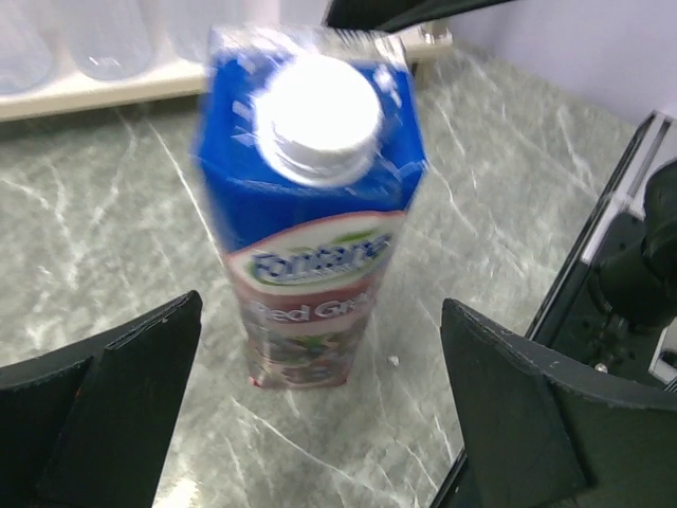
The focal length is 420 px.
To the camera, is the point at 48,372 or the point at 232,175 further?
the point at 232,175

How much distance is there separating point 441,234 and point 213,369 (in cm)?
22.8

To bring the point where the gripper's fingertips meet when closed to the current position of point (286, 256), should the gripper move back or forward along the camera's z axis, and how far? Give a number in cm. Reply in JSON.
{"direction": "back", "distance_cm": 1.8}

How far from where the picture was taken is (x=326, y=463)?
0.28m

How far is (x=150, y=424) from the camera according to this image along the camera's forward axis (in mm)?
110

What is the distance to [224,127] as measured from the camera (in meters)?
0.11

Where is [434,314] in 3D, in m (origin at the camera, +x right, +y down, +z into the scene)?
(0.079, 0.048, 0.339)

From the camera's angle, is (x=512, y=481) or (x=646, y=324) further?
(x=646, y=324)

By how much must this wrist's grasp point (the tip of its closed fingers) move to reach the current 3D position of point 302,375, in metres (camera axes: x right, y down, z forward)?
(-0.015, 0.054, 0.102)

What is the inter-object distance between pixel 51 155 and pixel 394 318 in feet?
1.15

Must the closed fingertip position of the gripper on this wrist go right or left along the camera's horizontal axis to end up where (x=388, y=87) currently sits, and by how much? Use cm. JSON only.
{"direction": "right", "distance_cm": 2.1}

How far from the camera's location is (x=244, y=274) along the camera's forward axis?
0.15 m

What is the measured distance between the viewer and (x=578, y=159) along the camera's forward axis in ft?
1.49

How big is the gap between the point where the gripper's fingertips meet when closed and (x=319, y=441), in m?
0.17

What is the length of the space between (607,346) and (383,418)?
7.57 inches

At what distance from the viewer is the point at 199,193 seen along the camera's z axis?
1.241 feet

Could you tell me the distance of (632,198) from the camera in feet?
1.40

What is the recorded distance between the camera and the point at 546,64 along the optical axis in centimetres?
53.9

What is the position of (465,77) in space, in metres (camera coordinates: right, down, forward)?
(0.159, -0.221, 0.507)

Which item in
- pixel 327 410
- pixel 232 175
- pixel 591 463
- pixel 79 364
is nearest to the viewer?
pixel 591 463

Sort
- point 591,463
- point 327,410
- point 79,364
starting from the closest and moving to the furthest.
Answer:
point 591,463 < point 79,364 < point 327,410

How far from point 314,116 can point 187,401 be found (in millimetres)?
249

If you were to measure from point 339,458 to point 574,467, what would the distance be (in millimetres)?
238

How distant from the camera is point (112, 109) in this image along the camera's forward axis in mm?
422

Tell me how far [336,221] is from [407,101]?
0.04 m

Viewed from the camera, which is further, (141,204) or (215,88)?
(141,204)

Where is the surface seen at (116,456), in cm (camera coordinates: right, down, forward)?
(-5.0, 4.6, 9.3)
